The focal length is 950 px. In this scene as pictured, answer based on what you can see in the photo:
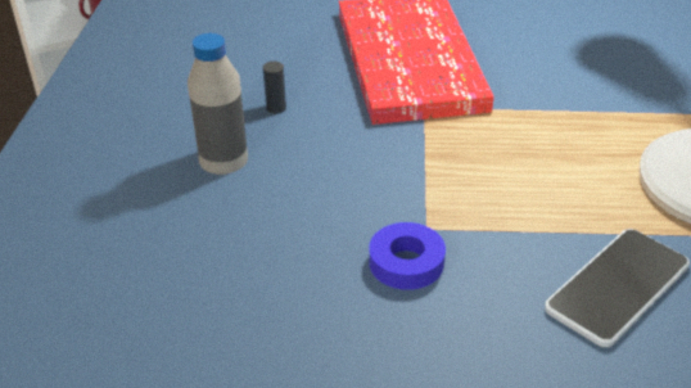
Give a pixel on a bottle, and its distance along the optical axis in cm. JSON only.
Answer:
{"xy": [216, 107], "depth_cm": 91.6}

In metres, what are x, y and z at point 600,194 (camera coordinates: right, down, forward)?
(0.255, 0.000, 0.934)

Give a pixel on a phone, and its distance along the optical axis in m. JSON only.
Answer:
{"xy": [617, 287], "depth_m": 0.824}

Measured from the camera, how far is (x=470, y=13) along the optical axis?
1213 millimetres

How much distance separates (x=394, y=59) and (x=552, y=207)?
0.279m

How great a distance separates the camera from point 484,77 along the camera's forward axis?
3.606 ft

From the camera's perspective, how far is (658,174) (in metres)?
0.930

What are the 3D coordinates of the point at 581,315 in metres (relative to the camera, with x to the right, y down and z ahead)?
(0.202, 0.104, 0.799)

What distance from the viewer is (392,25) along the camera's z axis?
1149 millimetres

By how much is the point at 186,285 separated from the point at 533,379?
1.034ft

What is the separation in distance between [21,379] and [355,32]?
57.0 cm

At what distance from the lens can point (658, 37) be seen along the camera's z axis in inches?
45.81

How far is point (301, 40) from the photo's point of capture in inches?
45.91

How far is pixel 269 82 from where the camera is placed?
3.354 feet

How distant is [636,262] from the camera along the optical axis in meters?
0.847
